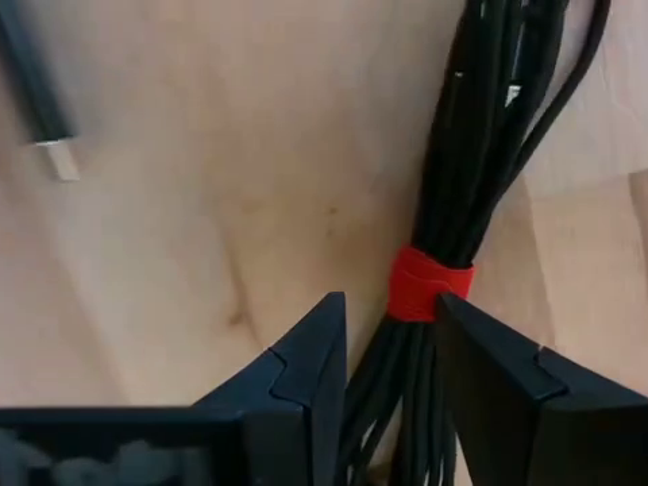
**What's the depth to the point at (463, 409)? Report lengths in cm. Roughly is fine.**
9 cm

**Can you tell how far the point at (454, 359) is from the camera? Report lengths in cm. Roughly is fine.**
9 cm

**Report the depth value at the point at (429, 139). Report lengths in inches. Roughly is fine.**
5 in

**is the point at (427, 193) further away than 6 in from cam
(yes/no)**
no

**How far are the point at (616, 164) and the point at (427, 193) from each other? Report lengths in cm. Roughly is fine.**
6 cm

